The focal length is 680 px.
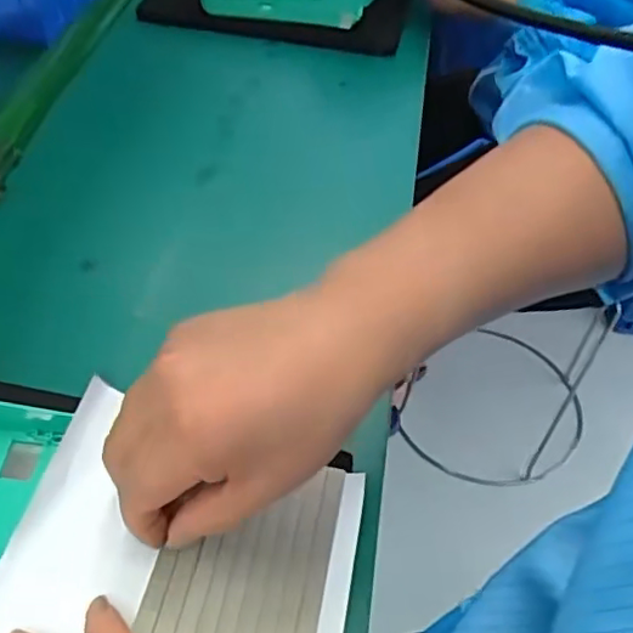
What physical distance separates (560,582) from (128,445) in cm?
17.6

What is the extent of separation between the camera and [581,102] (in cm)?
30.8

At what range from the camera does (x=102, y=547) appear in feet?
0.904

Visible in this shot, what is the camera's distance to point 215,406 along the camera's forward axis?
0.770ft

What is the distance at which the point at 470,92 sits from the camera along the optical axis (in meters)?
0.893

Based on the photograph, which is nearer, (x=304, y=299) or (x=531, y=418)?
(x=304, y=299)

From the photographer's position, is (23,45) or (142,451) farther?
(23,45)

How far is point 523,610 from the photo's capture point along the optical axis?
282 mm

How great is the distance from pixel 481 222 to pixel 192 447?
0.475ft

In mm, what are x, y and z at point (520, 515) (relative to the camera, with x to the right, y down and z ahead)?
(337, 332, 1153)

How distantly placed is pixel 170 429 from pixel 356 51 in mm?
499

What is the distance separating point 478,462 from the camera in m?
1.126

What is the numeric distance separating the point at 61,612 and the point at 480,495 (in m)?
0.976

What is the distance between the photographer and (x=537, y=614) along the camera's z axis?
0.279 metres

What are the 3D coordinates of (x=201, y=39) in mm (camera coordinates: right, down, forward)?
(-107, -255, 631)

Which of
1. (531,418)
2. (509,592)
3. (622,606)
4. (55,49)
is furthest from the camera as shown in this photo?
(531,418)

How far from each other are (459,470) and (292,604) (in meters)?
0.870

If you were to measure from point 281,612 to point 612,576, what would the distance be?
0.514ft

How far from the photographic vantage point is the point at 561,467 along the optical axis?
1.133 m

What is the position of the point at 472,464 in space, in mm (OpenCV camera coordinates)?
(251, 242, 1127)

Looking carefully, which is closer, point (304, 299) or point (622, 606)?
point (622, 606)

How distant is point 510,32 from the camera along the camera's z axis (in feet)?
2.048

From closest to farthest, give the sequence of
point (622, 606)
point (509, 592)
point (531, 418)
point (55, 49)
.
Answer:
point (622, 606), point (509, 592), point (55, 49), point (531, 418)
